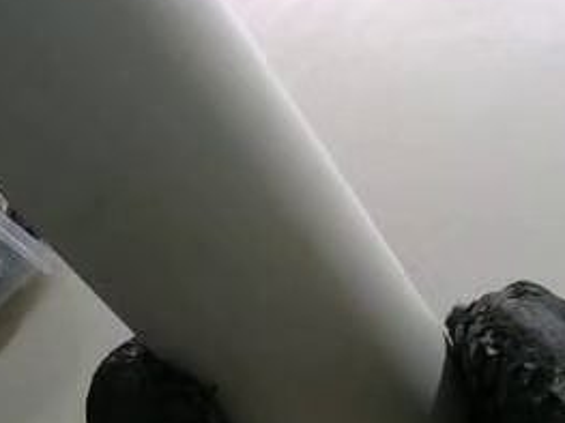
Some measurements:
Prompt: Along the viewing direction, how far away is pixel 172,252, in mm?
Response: 79 millimeters.

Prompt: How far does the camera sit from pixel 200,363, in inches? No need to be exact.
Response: 3 inches.

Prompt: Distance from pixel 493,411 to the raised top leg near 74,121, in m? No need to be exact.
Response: 0.05 meters.

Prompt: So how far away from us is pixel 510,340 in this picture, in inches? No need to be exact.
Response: 3 inches.

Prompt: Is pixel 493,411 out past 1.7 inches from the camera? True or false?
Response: True.

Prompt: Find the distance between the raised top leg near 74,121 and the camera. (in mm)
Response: 73 millimeters.

